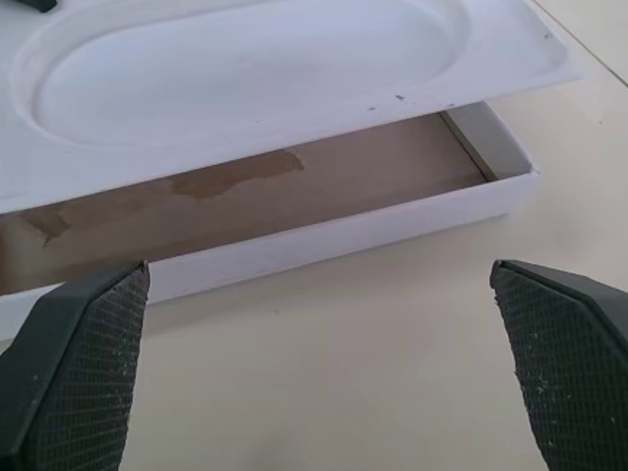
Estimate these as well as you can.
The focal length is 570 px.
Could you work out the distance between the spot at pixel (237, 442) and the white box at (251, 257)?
~0.054 meters
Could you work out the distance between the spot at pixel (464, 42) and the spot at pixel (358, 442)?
~0.126 meters
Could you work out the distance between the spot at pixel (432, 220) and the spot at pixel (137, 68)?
~0.107 meters
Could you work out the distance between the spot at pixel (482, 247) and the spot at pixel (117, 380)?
~0.148 meters
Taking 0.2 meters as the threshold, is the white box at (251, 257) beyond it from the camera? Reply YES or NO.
NO
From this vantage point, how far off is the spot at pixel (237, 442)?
~0.147 meters
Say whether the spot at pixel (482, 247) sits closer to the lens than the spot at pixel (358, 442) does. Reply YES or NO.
NO
